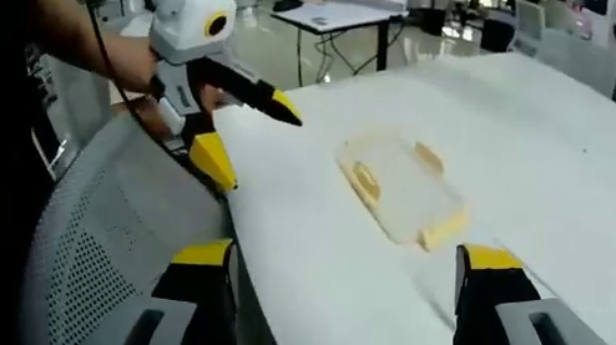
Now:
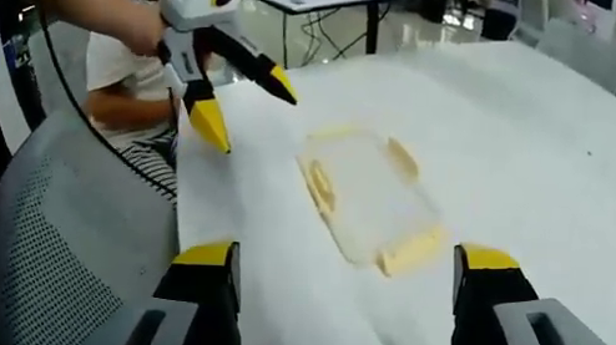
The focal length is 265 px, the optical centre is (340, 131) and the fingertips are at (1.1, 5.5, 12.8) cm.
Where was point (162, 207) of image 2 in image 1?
[214, 207]
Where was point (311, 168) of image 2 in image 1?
[354, 168]
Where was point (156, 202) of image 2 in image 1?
[208, 203]
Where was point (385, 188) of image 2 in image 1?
[417, 182]
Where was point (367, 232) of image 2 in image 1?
[407, 217]
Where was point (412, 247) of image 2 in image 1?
[444, 229]
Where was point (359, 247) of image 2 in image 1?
[402, 229]
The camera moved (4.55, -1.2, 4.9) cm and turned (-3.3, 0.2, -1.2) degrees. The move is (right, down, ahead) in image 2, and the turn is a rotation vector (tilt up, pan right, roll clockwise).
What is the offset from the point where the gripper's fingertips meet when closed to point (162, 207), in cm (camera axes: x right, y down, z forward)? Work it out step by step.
Match in image 1: (214, 207)
Lens distortion: too large to triangulate
Depth ≈ 23.6 cm
Right of the camera ≈ -19.6 cm
Down from the camera ≈ 8.4 cm
Offset = (right, down, depth) − fingertips = (-19.6, 8.4, 23.6) − (1.1, 5.5, 12.8) = (-20.7, 2.9, 10.8) cm
Is that point where the fingertips would close? no
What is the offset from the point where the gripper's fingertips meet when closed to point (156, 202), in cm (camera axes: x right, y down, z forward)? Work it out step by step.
Match in image 1: (208, 203)
Lens distortion: too large to triangulate
Depth ≈ 23.3 cm
Right of the camera ≈ -20.2 cm
Down from the camera ≈ 7.8 cm
Offset = (right, down, depth) − fingertips = (-20.2, 7.8, 23.3) − (1.1, 5.5, 12.8) = (-21.3, 2.3, 10.5) cm
Is that point where the fingertips would close? no
